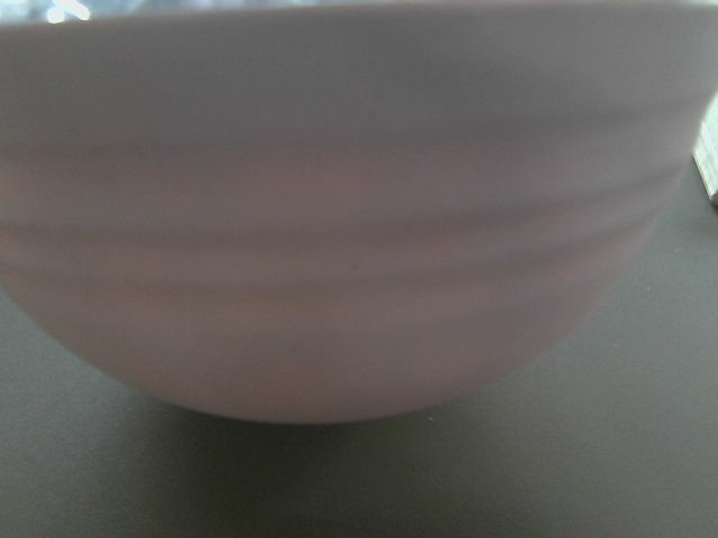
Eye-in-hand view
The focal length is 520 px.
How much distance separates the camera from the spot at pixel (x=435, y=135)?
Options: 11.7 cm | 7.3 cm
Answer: 7.3 cm
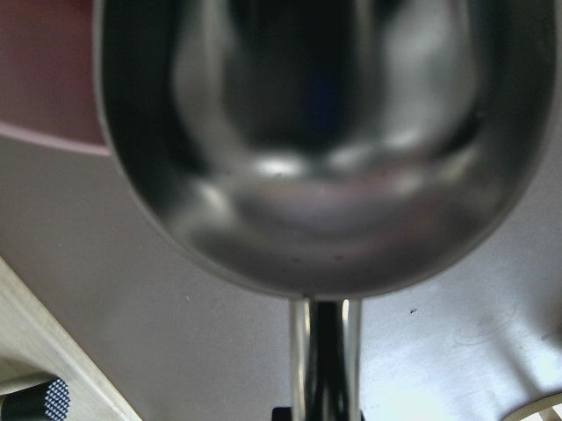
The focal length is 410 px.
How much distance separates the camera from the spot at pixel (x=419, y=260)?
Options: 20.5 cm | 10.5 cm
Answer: 10.5 cm
